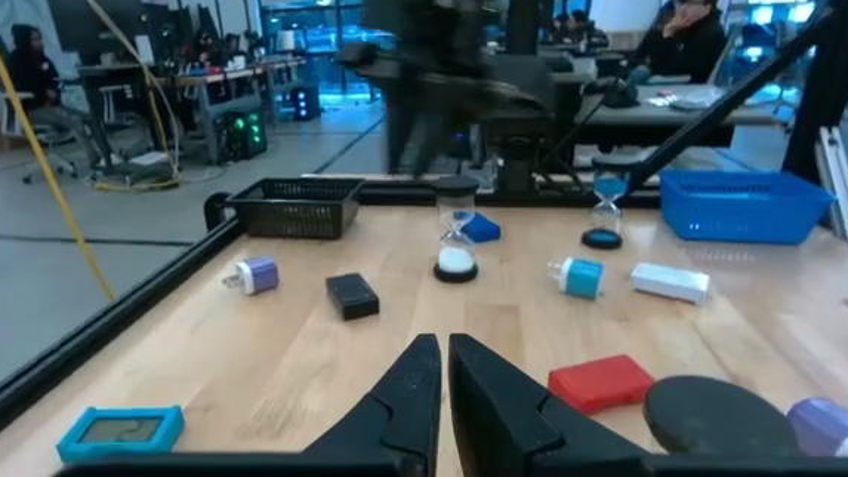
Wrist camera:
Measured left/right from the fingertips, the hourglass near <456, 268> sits 4.9cm to the right.
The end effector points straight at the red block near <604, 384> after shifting 12.5cm to the right and 12.3cm down.
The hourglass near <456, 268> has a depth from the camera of 48.4cm.
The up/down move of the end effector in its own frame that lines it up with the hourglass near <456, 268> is 11.2cm down.
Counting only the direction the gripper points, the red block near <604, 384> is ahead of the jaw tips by 17.0cm.
